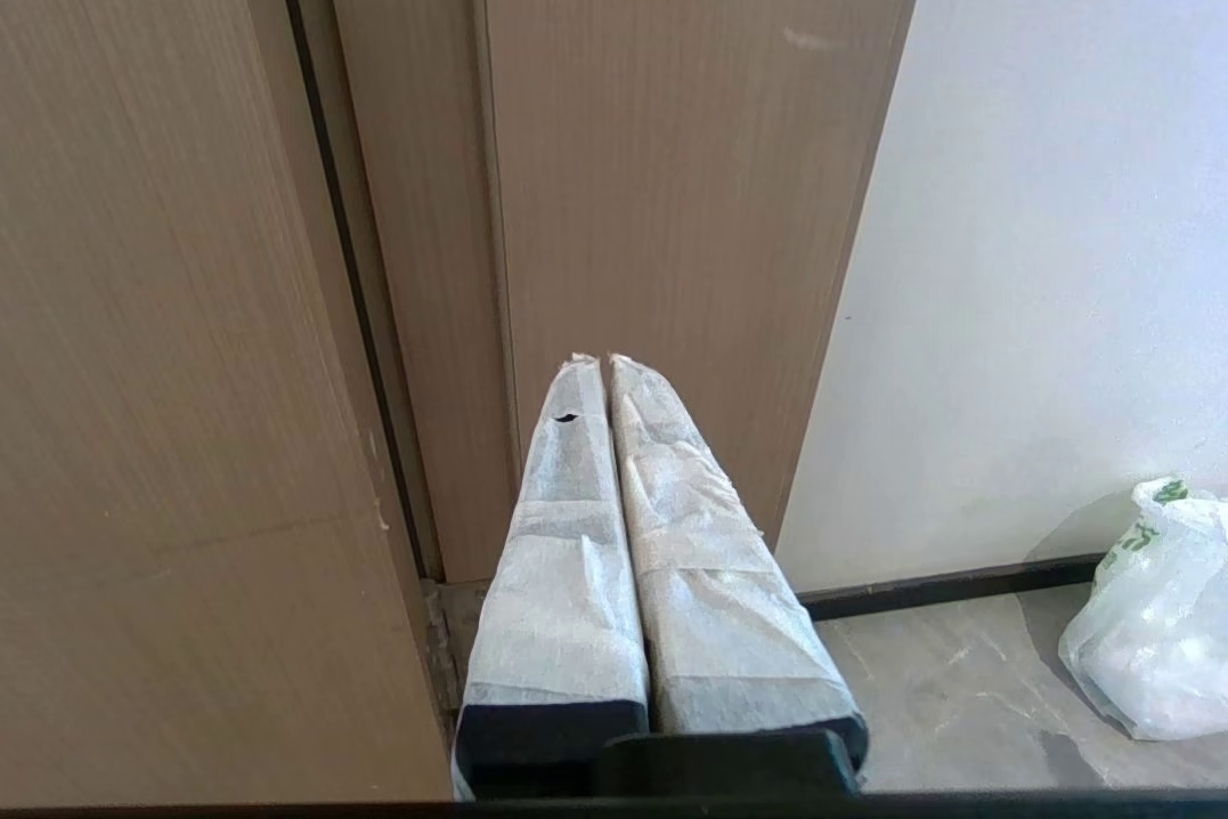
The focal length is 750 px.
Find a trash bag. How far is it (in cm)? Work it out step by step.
Pixel: (1163, 651)
Endpoints: (1163, 478), (1163, 739)
Apparent span = 739 - 478 = 261 px
Real span ≈ 27.3 cm
Depth = focal length × real span / apparent span = 750 × 27.3 / 261 = 78.4 cm
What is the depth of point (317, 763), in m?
0.57
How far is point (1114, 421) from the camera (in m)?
0.77
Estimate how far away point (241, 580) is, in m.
0.43
